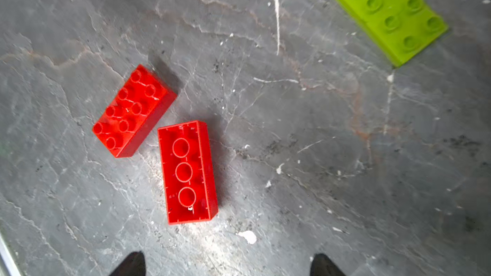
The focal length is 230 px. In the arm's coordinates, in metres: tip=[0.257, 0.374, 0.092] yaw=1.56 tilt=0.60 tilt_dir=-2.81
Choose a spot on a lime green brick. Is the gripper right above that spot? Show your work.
Lime green brick: pixel (401, 24)
Spot straight below the gripper: (250, 213)
Error right in the picture ≈ 0.099 m
Error up in the picture ≈ 0.117 m
Picture right, in the arm's axes = (cos(yaw), sin(yaw)) = (cos(1.56), sin(1.56)) = (0.011, 1.000)
Picture up, in the arm's axes = (-sin(yaw), cos(yaw)) = (-1.000, 0.011)
Move = error right · picture right + error up · picture up = 0.099 · (0.011, 1.000) + 0.117 · (-1.000, 0.011) = (-0.116, 0.100) m
Goal = tip + move = (0.257, 0.374) + (-0.116, 0.100) = (0.141, 0.474) m
Length of the move = √((-0.116)² + 0.100²) = 0.153 m
Lined up (within 0.02 m)? 0.153 ≥ 0.02, so no
